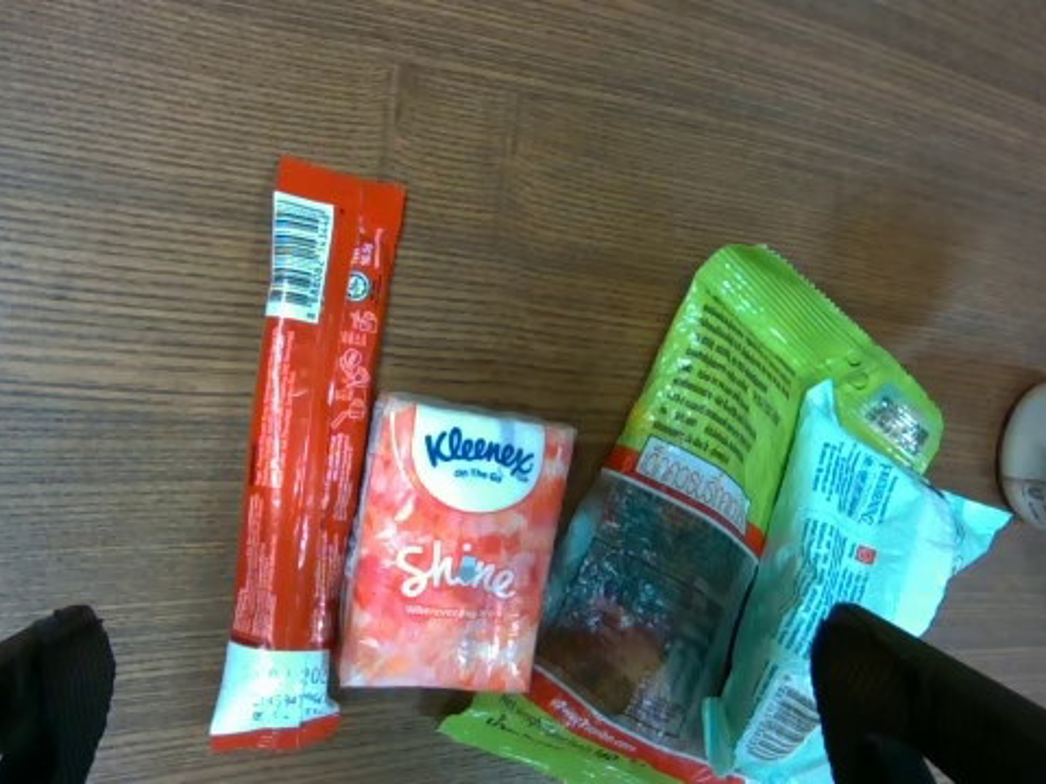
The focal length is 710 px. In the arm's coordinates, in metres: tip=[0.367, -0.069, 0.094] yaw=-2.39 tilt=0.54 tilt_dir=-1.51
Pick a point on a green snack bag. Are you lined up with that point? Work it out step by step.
Green snack bag: pixel (654, 558)
Where the gripper would land: (332, 505)
Offset right in the picture ≈ 0.092 m
Offset up in the picture ≈ -0.019 m
Picture right, in the arm's axes = (cos(yaw), sin(yaw)) = (cos(-2.39), sin(-2.39)) = (-0.731, -0.683)
Picture up, in the arm's axes = (-sin(yaw), cos(yaw)) = (0.683, -0.731)
Move = offset right × picture right + offset up × picture up = 0.092 × (-0.731, -0.683) + (-0.019) × (0.683, -0.731) = (-0.080, -0.049) m
New position = tip + move = (0.367, -0.069) + (-0.080, -0.049) = (0.287, -0.118) m
Length of the move = √((-0.080)² + (-0.049)²) = 0.094 m
Lined up (within 0.02 m)? 0.094 ≥ 0.02, so no
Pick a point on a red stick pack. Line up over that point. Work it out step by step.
Red stick pack: pixel (336, 229)
Where the gripper would land: (332, 505)
Offset right in the picture ≈ 0.002 m
Offset up in the picture ≈ 0.072 m
Picture right, in the arm's axes = (cos(yaw), sin(yaw)) = (cos(-2.39), sin(-2.39)) = (-0.731, -0.683)
Picture up, in the arm's axes = (-sin(yaw), cos(yaw)) = (0.683, -0.731)
Move = offset right × picture right + offset up × picture up = 0.002 × (-0.731, -0.683) + 0.072 × (0.683, -0.731) = (0.048, -0.054) m
New position = tip + move = (0.367, -0.069) + (0.048, -0.054) = (0.415, -0.123) m
Length of the move = √(0.048² + (-0.054)²) = 0.072 m
Already lined up (within 0.02 m)? 0.072 ≥ 0.02, so no
